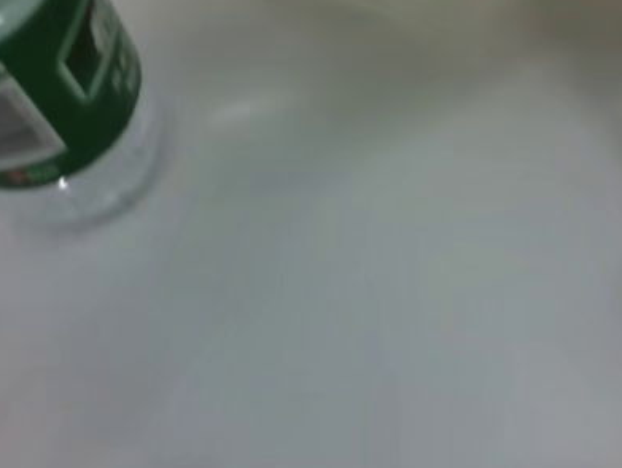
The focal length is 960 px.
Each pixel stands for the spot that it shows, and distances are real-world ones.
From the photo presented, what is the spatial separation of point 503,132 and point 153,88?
0.345ft

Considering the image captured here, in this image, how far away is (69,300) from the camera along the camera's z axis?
268 millimetres

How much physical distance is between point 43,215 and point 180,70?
62 mm

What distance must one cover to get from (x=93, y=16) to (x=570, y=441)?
152 millimetres

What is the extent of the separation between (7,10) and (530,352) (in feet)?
0.48

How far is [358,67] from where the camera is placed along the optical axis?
0.29m

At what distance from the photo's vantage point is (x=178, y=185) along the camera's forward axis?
10.98 inches

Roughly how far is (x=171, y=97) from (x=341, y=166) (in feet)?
0.19

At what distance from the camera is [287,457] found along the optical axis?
24.1 cm

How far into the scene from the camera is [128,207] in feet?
0.91

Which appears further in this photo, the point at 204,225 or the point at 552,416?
the point at 204,225

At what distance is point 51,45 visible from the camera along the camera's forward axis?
0.22 m

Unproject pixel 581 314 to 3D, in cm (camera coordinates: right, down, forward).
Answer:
(7.0, 2.1, 24.5)

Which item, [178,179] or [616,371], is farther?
[178,179]

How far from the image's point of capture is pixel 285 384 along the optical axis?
0.25 m

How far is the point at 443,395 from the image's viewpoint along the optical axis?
0.24 meters

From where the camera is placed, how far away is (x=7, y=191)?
0.828 ft

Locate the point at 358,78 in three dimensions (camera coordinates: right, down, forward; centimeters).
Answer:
(1.4, -4.6, 28.6)

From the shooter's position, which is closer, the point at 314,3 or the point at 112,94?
the point at 112,94

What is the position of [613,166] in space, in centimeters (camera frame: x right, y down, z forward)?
(8.3, -1.9, 26.2)

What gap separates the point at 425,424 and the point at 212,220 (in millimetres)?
83
